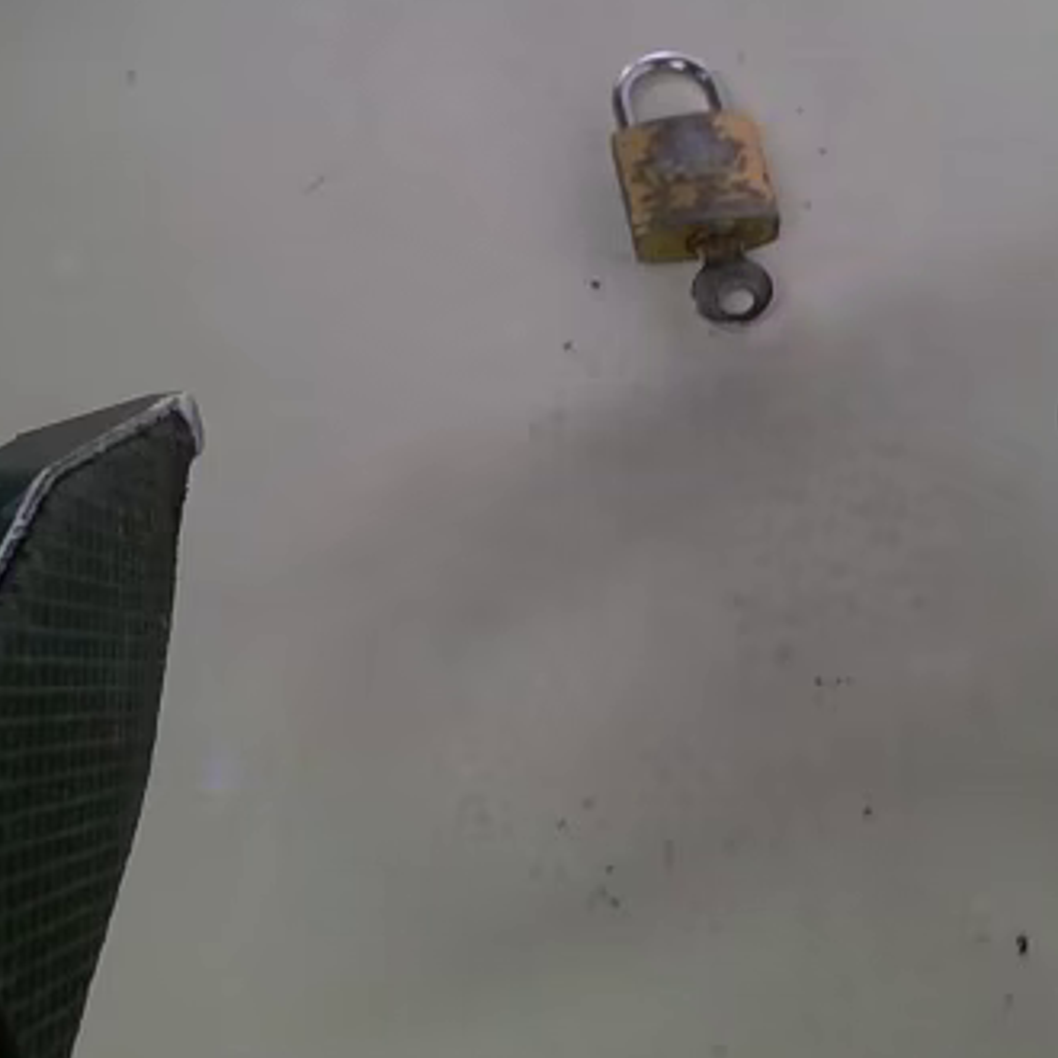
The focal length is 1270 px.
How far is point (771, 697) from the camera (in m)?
0.168
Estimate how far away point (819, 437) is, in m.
0.190
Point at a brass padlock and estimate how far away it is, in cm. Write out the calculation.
Position in the image: (697, 171)
Edges: (628, 203), (769, 172)
Size in the image = √((769 - 628)² + (203 - 172)²) = 144 px
Real size ≈ 2.3 cm
Distance = focal length · real size / size in the image = 1270 · 2.3 / 144 = 20.3 cm
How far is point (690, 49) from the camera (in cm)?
23.7
